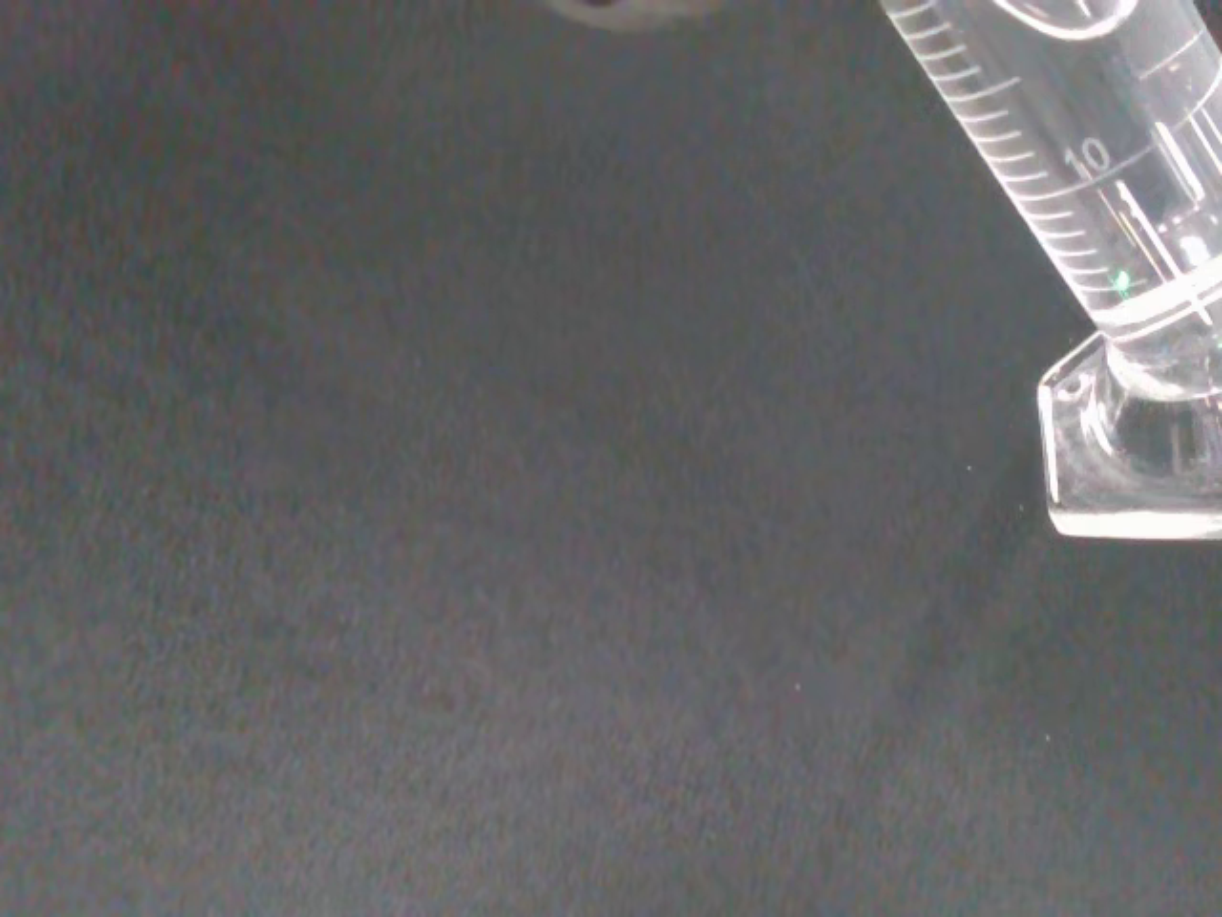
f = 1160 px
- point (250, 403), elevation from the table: 0.0 cm
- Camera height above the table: 26.4 cm
